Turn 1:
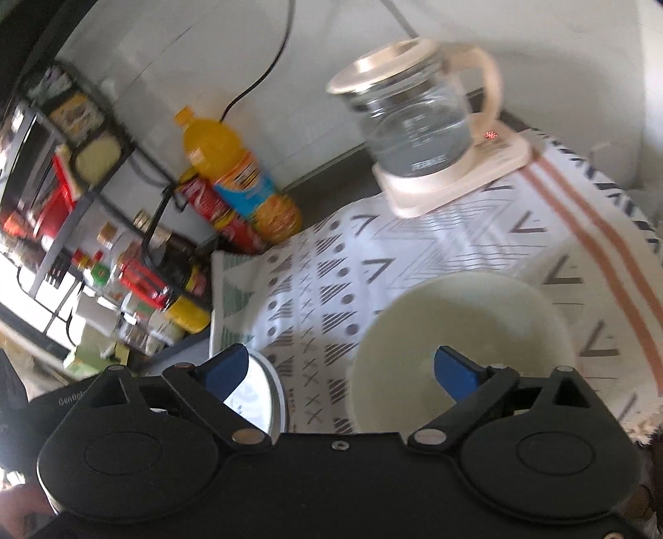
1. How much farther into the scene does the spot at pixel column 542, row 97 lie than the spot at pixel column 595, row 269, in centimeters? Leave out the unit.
21.8
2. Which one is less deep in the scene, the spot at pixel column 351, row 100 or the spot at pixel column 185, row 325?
spot at pixel column 351, row 100
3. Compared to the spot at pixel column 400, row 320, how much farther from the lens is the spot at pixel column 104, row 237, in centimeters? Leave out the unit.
13.4
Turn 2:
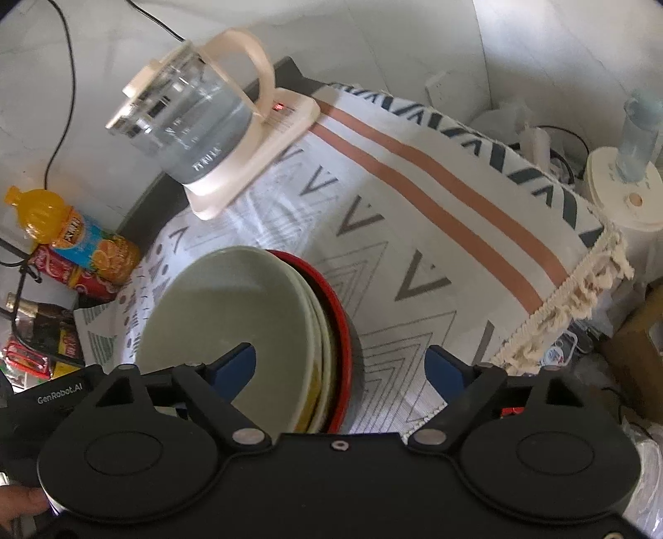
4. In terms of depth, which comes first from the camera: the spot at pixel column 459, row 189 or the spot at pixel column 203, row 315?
spot at pixel column 203, row 315
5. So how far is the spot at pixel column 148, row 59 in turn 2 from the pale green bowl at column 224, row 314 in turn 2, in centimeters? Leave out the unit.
44.1
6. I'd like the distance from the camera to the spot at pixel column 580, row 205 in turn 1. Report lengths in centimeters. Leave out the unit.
28.5
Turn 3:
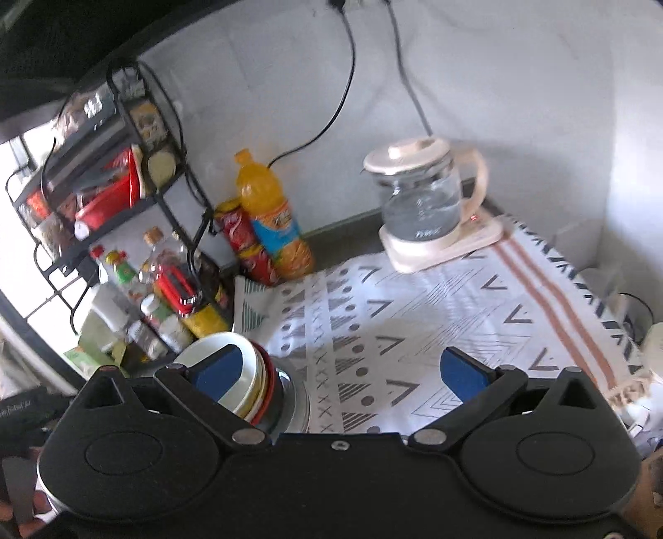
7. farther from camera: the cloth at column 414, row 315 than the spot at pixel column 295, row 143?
no
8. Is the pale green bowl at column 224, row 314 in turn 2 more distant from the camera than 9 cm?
yes
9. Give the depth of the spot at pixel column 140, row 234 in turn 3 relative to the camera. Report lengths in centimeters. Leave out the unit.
60.3
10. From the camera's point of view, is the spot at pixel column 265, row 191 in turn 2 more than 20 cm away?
yes
